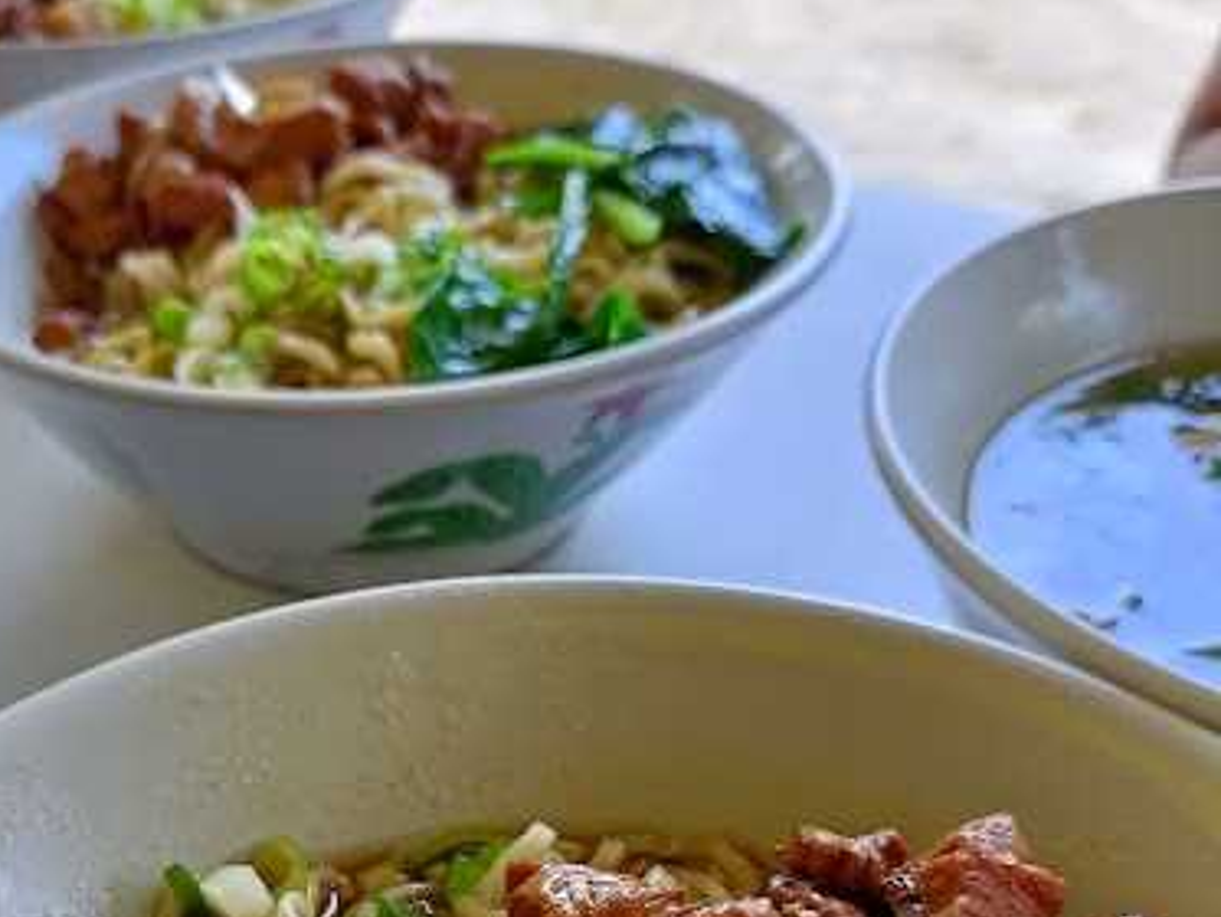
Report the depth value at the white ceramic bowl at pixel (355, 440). Looks like 54 cm.
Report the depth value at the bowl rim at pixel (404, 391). Looks like 53 cm.
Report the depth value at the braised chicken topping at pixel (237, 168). Looks like 67 cm.
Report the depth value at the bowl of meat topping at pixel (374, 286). Looks like 62 cm.
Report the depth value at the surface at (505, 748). Looks like 50 cm.
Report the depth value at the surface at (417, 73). Looks like 69 cm.
